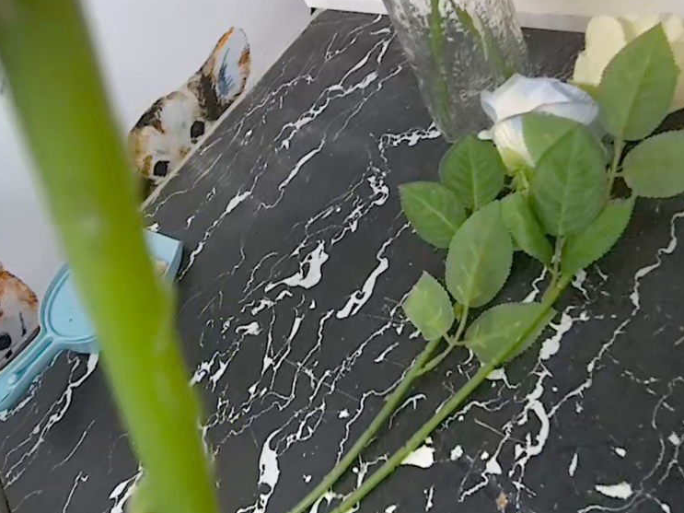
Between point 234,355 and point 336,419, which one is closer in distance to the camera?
point 336,419

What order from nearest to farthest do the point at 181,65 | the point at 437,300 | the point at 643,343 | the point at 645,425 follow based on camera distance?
the point at 645,425, the point at 643,343, the point at 437,300, the point at 181,65

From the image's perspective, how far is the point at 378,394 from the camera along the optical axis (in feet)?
1.330

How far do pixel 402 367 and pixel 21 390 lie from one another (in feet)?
1.073

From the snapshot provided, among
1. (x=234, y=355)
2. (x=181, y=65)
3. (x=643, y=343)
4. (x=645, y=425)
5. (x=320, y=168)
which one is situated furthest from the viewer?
(x=181, y=65)

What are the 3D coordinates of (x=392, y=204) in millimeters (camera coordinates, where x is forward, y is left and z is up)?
(484, -37, 39)

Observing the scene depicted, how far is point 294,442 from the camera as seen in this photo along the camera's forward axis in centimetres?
41.4

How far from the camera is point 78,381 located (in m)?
0.533

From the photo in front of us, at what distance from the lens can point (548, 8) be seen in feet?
1.642

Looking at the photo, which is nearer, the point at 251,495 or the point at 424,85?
the point at 251,495

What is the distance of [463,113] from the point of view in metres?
0.461

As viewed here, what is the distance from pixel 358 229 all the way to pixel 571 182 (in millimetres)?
161

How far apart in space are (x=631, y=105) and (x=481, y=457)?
0.685 feet

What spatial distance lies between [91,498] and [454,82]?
1.280 feet

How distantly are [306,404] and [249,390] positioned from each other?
0.161ft

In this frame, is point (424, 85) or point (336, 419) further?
point (424, 85)

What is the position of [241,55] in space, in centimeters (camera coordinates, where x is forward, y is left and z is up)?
(72.5, 12.4, 22.8)

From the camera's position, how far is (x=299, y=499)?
1.284 ft

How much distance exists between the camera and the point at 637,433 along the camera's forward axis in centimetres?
33.3

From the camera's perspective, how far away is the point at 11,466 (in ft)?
1.693

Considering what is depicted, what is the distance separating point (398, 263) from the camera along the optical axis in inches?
17.82

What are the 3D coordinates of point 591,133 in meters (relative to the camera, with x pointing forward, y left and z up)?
(0.385, -0.148, 0.071)

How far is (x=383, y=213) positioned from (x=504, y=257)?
114 mm
